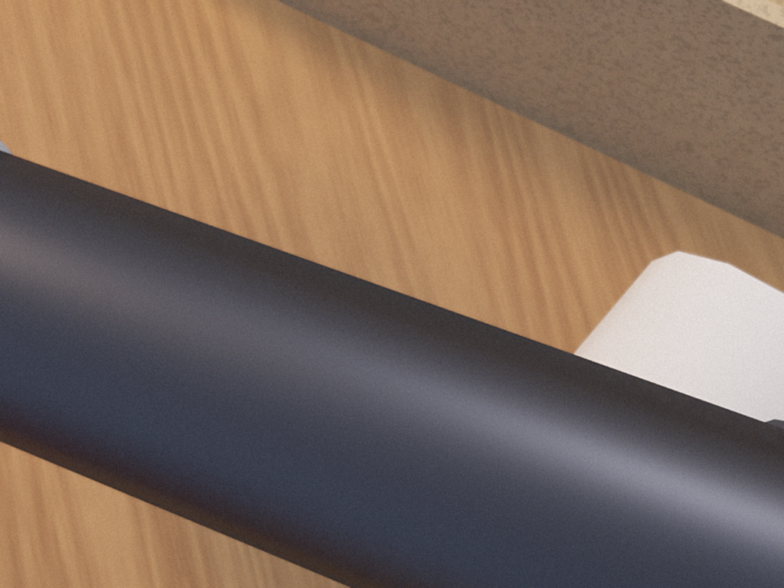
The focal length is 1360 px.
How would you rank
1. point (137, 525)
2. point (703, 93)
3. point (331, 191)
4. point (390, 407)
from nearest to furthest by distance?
point (390, 407) < point (703, 93) < point (137, 525) < point (331, 191)

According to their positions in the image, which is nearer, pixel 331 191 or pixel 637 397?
pixel 637 397

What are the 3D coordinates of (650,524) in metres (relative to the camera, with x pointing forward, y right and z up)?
(0.310, 0.059, -0.053)

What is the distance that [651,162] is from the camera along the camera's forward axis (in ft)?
2.039

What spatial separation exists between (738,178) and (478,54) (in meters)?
0.127

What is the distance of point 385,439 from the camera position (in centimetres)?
32.5

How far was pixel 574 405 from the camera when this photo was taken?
0.326 meters

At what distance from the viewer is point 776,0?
2.152 feet

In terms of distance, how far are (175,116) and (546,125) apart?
0.176m

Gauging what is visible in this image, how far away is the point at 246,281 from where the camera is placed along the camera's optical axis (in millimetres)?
349

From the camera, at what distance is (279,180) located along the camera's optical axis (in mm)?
637

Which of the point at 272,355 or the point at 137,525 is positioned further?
the point at 137,525

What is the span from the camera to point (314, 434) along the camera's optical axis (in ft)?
1.078

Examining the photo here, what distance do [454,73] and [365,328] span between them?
1.051 feet

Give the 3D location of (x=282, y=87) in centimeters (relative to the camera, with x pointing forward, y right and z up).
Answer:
(64.9, -5.3, 9.9)

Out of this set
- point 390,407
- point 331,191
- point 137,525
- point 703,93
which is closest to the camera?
point 390,407

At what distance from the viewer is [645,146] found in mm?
610

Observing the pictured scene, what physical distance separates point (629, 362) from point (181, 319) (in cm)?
13.7

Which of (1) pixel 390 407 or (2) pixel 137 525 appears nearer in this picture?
(1) pixel 390 407

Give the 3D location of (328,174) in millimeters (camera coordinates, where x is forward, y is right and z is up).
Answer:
(638, -30, 56)

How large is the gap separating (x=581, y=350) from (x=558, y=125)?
0.225m

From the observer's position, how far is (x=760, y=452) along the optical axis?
1.049 feet

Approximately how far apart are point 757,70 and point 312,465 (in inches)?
10.40
